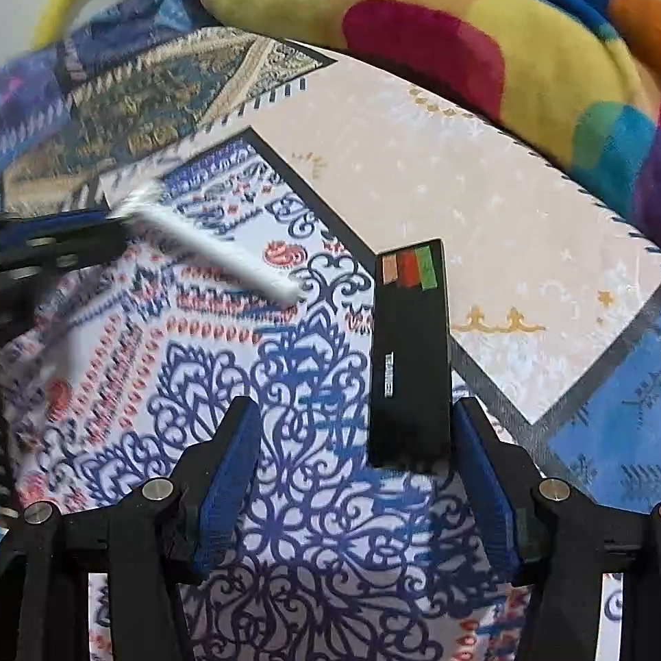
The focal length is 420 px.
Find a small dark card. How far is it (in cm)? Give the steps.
Pixel: (410, 359)
Edge pixels: (371, 355), (449, 355)
Span in the image = 449 - 371 = 78 px
Actual span ≈ 2.4 cm
Distance = focal length * actual span / span in the image = 420 * 2.4 / 78 = 12.9 cm
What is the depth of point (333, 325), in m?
0.143
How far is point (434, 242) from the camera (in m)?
0.150
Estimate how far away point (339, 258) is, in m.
0.156
